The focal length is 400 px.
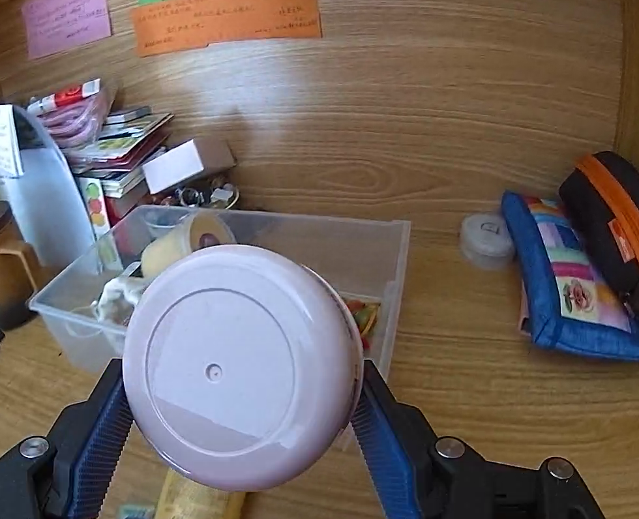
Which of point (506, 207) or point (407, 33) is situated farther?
point (506, 207)

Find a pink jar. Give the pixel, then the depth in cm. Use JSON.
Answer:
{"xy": [241, 366], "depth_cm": 8.6}

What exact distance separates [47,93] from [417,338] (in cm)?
53.5

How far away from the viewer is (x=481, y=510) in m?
0.059

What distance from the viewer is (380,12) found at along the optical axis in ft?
1.072

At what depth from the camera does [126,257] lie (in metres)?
0.350

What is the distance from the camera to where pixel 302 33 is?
351 millimetres

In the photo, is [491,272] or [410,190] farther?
[410,190]

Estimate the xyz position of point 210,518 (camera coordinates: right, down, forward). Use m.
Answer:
(-0.050, 0.135, 0.172)

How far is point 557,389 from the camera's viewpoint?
0.260 m

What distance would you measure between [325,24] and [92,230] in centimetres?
32.0

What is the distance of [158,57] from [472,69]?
331 millimetres

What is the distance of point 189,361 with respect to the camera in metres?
0.089

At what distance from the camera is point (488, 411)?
253 millimetres

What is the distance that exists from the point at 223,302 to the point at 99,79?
0.415 m

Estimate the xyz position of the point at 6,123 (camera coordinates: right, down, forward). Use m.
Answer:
(-0.267, -0.125, 0.260)

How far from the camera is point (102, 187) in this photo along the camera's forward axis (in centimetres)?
35.5

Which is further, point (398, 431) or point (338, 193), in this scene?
point (338, 193)
